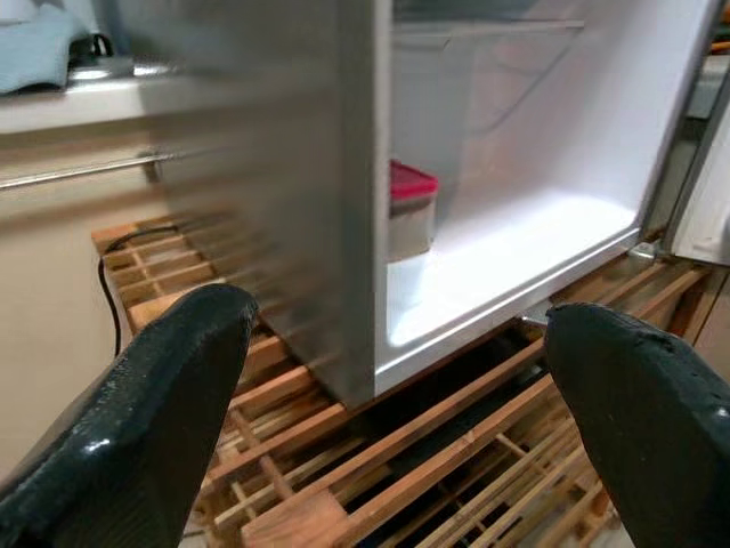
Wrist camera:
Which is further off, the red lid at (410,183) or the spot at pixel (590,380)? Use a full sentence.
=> Looking at the red lid at (410,183) and the spot at pixel (590,380), the one further back is the red lid at (410,183).
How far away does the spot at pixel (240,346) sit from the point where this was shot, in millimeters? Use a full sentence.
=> Measured from the camera, the spot at pixel (240,346) is 92 millimeters away.
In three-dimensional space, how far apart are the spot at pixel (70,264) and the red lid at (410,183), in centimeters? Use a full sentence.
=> The estimated distance from the red lid at (410,183) to the spot at pixel (70,264) is 43.9 centimeters.
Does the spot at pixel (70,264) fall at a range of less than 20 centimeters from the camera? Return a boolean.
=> false
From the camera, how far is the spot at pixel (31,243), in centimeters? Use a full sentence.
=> Looking through the camera, the spot at pixel (31,243) is about 54.0 centimeters away.
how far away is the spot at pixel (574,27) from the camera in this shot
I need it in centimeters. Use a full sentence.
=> Relative to the camera, the spot at pixel (574,27) sits at a depth of 47.2 centimeters.
